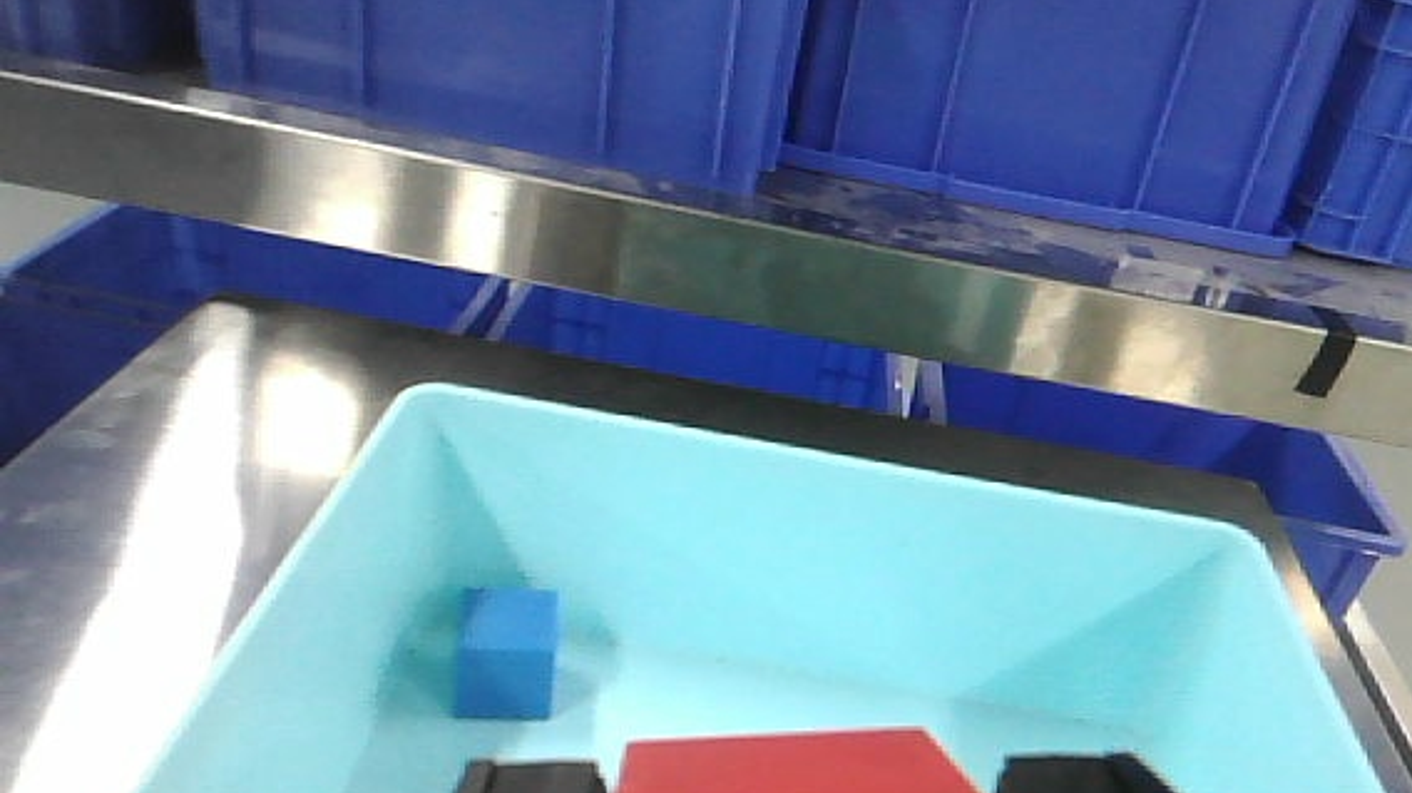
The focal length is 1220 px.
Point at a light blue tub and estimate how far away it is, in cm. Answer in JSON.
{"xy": [754, 585], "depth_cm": 47.2}
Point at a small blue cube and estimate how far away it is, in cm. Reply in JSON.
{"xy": [510, 622], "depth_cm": 43.3}
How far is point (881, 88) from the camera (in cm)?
76.7
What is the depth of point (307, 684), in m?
0.362
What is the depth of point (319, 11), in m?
0.657
